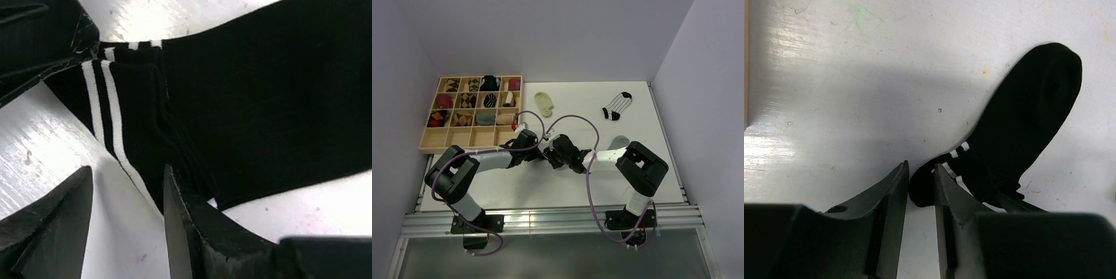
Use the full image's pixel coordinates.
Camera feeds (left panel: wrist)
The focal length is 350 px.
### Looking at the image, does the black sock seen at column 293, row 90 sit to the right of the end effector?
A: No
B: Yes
B

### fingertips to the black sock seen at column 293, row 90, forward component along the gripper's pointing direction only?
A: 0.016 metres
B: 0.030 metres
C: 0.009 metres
B

